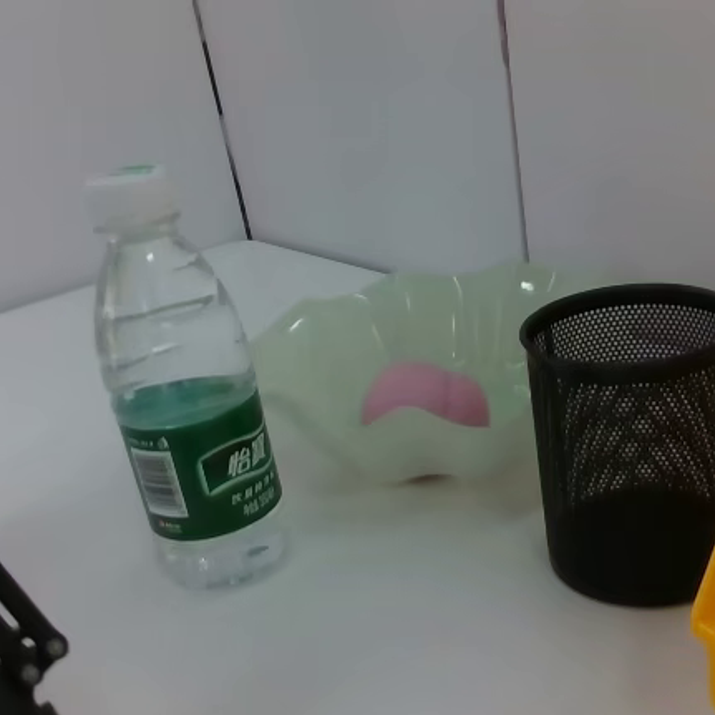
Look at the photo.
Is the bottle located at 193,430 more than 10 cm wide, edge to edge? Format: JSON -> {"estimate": false}
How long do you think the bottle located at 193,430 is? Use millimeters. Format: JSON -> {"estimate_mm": 177}
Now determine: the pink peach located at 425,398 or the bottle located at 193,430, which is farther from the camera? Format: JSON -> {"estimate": "pink peach"}
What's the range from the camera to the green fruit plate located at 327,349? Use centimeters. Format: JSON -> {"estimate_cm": 58.8}
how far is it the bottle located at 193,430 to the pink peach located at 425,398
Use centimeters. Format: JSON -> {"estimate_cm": 12.0}
